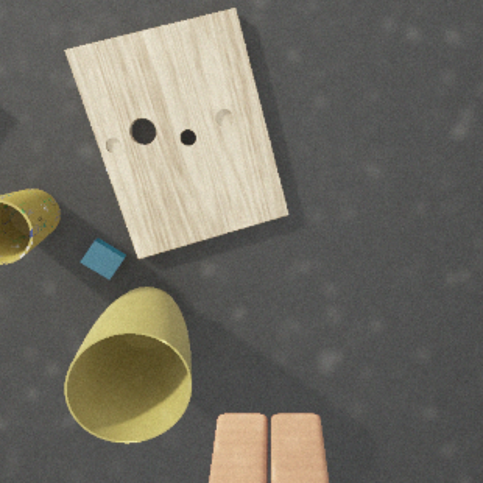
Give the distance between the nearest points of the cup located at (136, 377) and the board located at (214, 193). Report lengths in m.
0.027
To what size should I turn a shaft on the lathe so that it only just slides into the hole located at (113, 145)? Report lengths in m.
0.013
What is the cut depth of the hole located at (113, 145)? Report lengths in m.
0.004
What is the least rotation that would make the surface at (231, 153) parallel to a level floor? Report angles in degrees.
0
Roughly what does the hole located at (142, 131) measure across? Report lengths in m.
0.022
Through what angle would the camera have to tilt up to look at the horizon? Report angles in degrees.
76
